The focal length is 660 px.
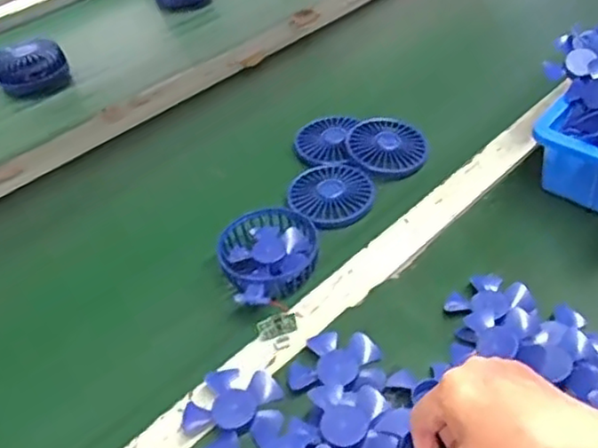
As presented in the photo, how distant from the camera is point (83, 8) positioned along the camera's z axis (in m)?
1.09

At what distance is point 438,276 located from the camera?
58.2 cm

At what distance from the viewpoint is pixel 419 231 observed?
61.1 centimetres

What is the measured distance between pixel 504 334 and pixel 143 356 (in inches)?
12.95

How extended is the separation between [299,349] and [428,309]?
12.0 cm

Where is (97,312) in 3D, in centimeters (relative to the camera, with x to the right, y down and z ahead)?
(-18.7, 8.3, 64.1)

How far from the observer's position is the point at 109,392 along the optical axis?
0.61 metres

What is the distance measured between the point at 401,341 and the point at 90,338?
287 millimetres

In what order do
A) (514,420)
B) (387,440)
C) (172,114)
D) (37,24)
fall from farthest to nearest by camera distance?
(37,24)
(172,114)
(387,440)
(514,420)

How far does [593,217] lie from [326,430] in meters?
0.34

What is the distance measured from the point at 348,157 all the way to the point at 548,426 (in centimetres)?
39.9

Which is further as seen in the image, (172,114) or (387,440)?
(172,114)

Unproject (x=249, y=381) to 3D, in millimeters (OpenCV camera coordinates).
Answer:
(-36, 118, 503)

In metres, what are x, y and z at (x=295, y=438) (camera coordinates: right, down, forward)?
(-0.002, 0.141, 0.439)

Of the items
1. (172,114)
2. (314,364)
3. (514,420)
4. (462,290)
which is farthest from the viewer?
(172,114)

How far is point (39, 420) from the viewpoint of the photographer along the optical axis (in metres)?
0.57

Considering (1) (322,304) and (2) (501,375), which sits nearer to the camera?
(2) (501,375)

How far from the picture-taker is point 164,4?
1.00m

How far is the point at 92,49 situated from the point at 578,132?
2.681 ft

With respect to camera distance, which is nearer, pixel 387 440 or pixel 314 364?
pixel 387 440

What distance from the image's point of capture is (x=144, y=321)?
25.34 inches

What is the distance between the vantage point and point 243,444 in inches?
18.75

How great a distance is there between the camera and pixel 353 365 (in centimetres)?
50.9
